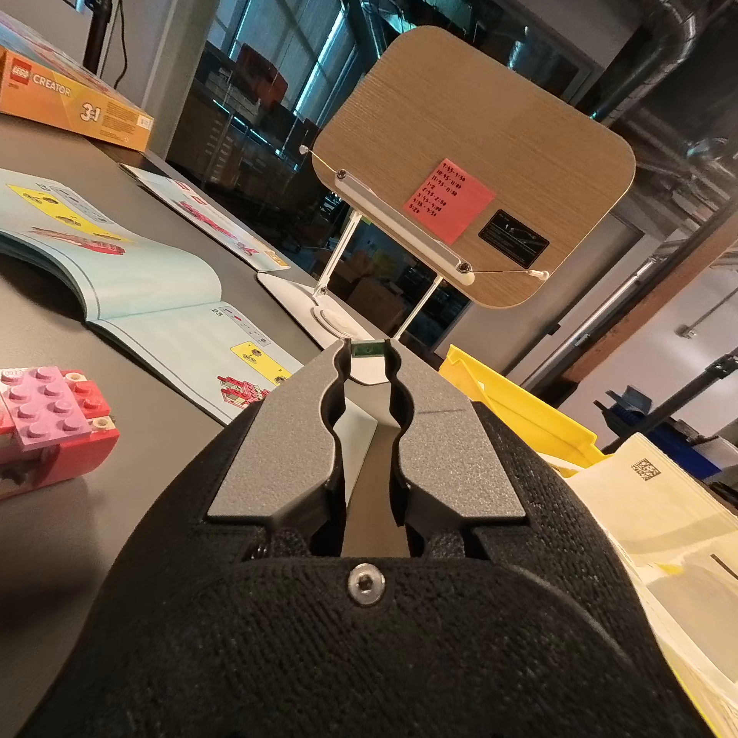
how far away is the spot at pixel (236,462) from the camera in this shot
[1] 0.121 meters
[2] 0.076 meters

[2] 0.076 meters

Which is closer to where the photo was taken from, the pink-and-red brick build near (48,423) or the tilted wooden stand near (471,160)?
[1] the pink-and-red brick build
[2] the tilted wooden stand

[1] the pink-and-red brick build

Looking at this photo, what's the depth of the open instruction booklet near (132,295)?
[1] 0.860 meters
[2] 0.428 meters
[3] 1.729 meters
[4] 0.213 meters

[4] 0.213 meters

Give me the range from the camera to the spot at pixel (211,168).
[1] 1.530 meters
[2] 3.246 meters
[3] 0.340 meters
[4] 0.721 meters

[2] 3.246 meters

